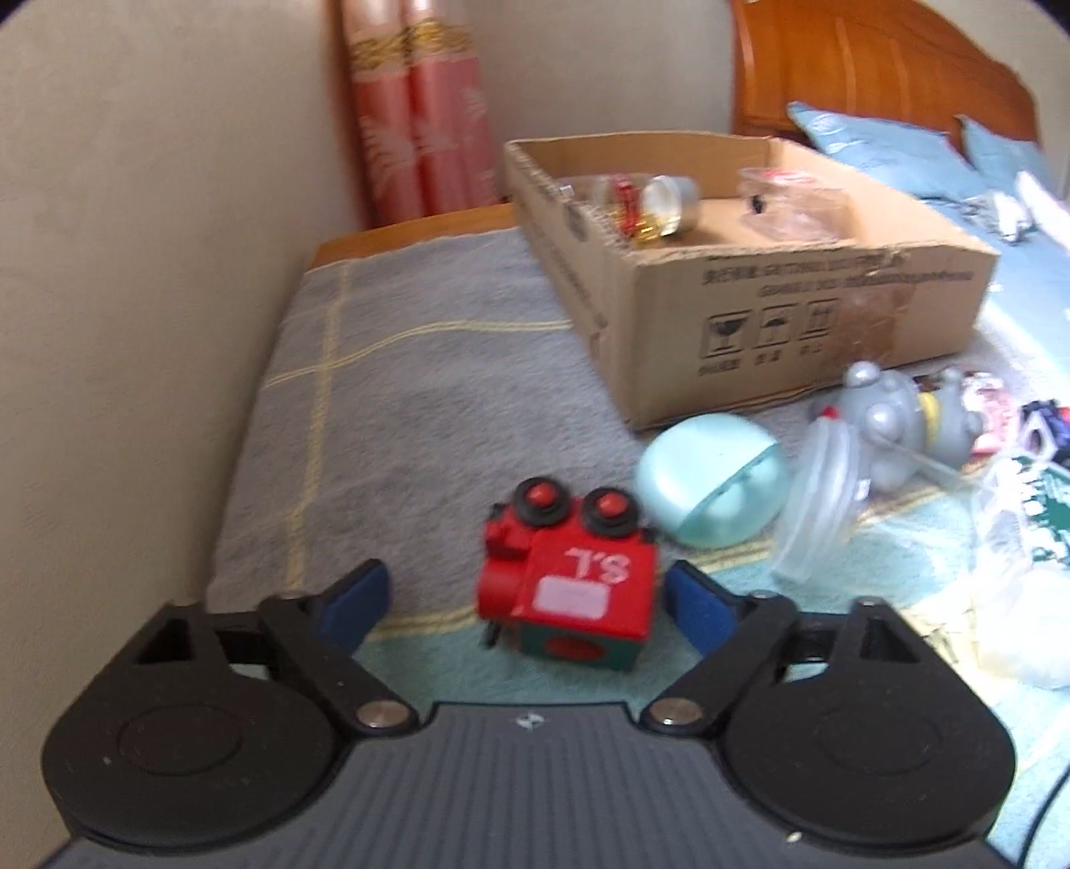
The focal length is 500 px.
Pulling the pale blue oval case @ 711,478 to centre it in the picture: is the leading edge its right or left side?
Left.
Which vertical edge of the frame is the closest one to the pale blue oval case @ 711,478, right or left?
Right.
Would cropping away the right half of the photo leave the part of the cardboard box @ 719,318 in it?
No.
